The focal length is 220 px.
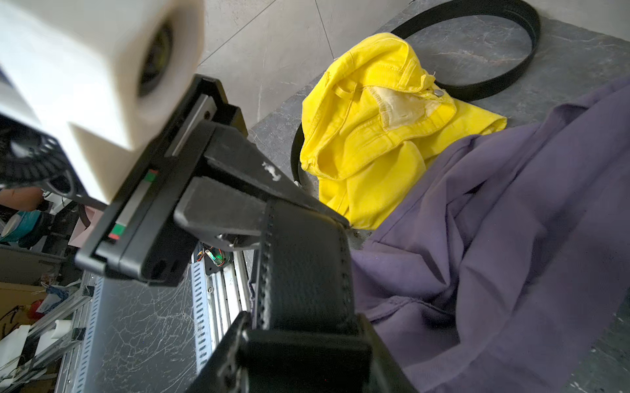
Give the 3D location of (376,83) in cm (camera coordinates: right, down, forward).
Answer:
(12.1, -17.7, 36.7)

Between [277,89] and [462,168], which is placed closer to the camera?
[462,168]

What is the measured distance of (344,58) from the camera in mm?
369

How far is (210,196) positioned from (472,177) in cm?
33.4

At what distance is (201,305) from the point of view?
0.46 meters

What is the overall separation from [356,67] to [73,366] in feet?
3.01

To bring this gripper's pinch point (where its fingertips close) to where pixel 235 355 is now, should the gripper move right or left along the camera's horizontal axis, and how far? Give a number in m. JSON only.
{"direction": "left", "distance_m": 0.021}

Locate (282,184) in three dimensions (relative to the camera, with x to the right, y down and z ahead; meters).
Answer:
(-0.011, -0.006, 0.110)

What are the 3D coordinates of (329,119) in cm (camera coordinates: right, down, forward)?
(4.7, -13.3, 40.7)

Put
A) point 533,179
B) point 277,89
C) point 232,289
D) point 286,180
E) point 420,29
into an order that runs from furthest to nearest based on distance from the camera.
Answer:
point 277,89 → point 420,29 → point 232,289 → point 533,179 → point 286,180

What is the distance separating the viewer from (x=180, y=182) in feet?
0.34

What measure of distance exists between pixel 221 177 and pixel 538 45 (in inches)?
21.20

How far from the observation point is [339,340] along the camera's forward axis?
0.225ft

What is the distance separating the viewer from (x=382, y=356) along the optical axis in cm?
6.5

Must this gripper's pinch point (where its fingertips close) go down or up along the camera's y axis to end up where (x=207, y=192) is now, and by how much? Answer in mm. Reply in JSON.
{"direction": "up", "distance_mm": 52}

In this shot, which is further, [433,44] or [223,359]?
[433,44]

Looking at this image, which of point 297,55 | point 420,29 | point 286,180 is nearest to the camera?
point 286,180

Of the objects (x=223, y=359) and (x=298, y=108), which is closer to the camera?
(x=223, y=359)

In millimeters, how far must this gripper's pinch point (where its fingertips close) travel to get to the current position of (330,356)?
33

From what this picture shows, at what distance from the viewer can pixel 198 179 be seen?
10.7 centimetres

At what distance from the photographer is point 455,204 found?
30.7 centimetres

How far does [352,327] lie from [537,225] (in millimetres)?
318

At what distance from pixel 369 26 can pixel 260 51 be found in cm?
32.9

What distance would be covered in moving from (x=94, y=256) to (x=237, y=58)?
621 mm

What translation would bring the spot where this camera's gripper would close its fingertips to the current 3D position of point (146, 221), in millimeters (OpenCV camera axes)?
(-70, -40, 2)

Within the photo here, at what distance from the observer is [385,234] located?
34.1 cm

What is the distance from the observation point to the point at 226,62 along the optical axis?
23.06 inches
